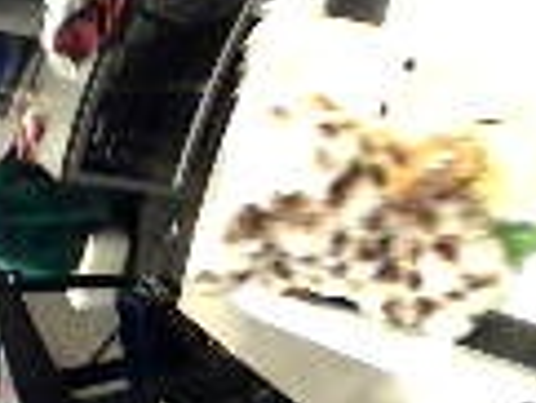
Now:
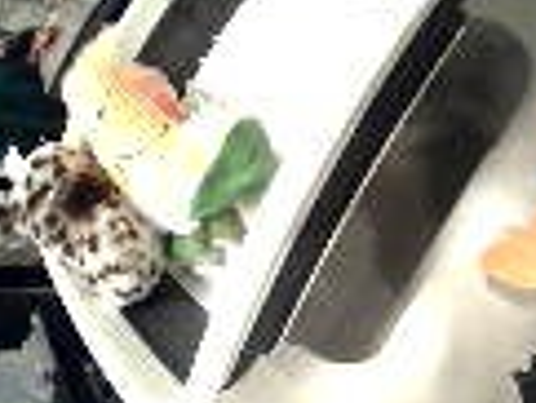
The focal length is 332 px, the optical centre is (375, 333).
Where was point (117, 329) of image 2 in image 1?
[501, 364]
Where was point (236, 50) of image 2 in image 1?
[430, 31]
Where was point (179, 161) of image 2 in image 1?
out of view
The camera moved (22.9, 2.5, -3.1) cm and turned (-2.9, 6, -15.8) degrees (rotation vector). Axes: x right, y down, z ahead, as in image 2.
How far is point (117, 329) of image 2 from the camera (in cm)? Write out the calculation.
Same point in image 1: (501, 364)
Lens distortion: too large to triangulate
Depth ≈ 20.4 cm
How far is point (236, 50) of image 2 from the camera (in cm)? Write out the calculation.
Same point in image 1: (430, 31)
Lens distortion: too large to triangulate
Depth ≈ 24.5 cm
